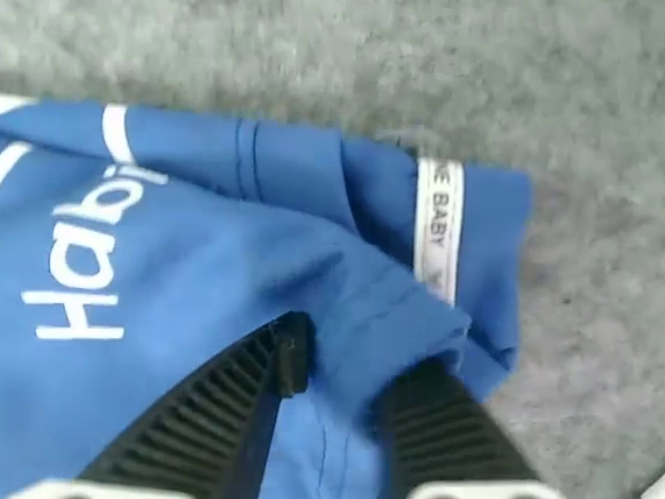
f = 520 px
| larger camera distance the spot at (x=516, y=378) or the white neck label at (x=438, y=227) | the spot at (x=516, y=378) |
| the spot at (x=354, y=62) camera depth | 128 mm |
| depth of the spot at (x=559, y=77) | 128 mm |
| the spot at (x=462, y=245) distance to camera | 129 mm |
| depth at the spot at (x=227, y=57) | 129 mm |
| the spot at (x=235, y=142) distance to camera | 119 mm |
